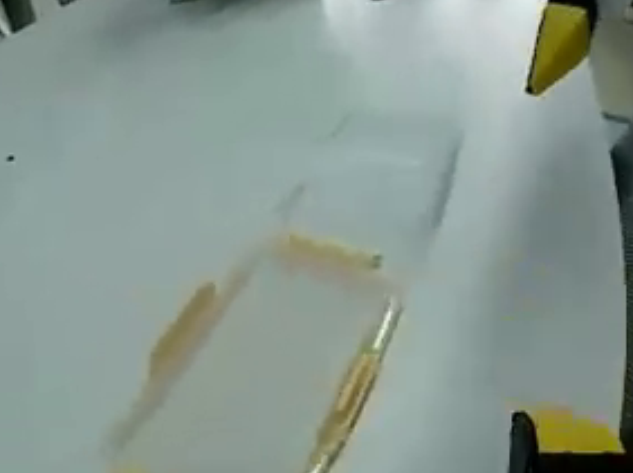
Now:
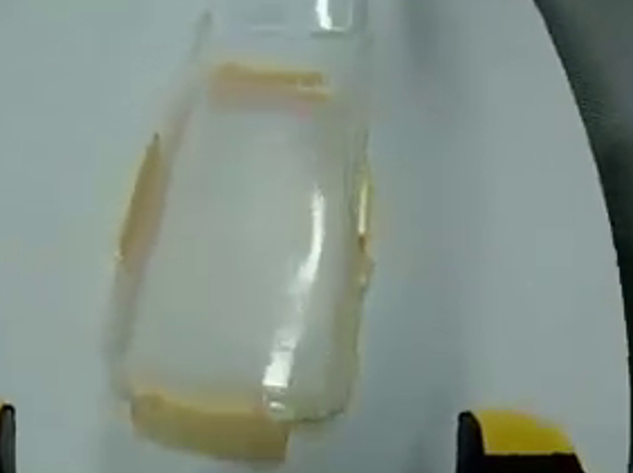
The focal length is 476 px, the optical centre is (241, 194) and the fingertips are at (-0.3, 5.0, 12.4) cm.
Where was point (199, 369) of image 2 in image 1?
out of view
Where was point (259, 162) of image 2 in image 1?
[293, 324]
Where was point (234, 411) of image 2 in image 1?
out of view
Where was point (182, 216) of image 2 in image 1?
[214, 352]
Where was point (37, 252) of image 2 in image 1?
[93, 343]
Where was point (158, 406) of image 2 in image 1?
out of view
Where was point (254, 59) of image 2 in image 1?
[321, 236]
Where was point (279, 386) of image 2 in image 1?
out of view
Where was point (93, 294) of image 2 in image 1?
[121, 391]
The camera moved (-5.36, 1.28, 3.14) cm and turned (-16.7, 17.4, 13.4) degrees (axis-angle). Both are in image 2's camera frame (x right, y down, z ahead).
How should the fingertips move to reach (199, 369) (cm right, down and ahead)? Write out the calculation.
Same point in image 1: out of view, so can't triangulate
Estimated depth ~ 19.1 cm
Right of the camera ~ -1.8 cm
Down from the camera ~ 7.4 cm
From the fingertips = (right, down, depth) - fingertips = (-1.8, 7.4, 19.1) - (-0.3, 5.0, 12.4) = (-1.5, 2.4, 6.7) cm
Between the fingers? no
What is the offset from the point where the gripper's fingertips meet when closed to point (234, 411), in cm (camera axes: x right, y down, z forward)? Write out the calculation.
Same point in image 1: out of view, so can't triangulate
Estimated depth ~ 18.0 cm
Right of the camera ~ -0.3 cm
Down from the camera ~ 8.8 cm
From the fingertips = (right, down, depth) - fingertips = (-0.3, 8.8, 18.0) - (-0.3, 5.0, 12.4) = (0.0, 3.8, 5.6) cm
Between the fingers? no
